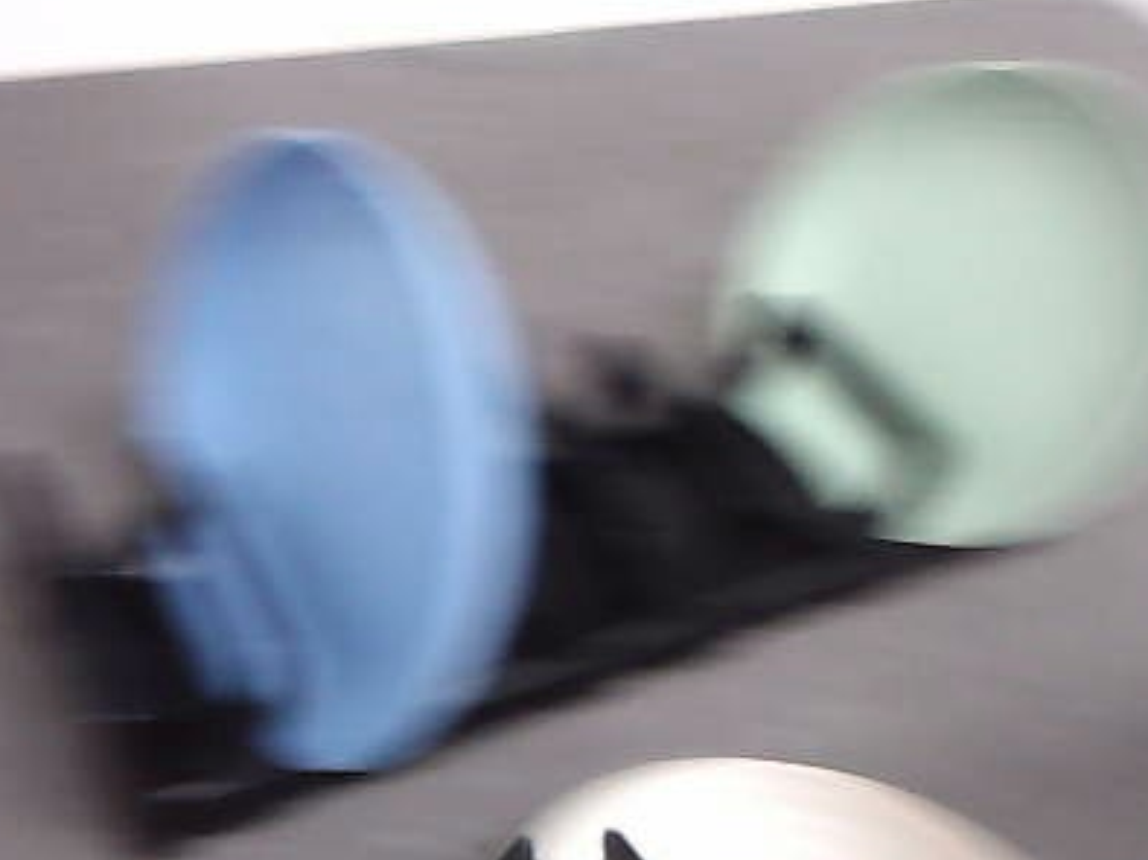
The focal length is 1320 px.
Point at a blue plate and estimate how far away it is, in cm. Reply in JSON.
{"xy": [333, 400], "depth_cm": 44.4}
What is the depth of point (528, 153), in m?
0.774
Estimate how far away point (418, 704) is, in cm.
38.1
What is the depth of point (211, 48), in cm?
78.9
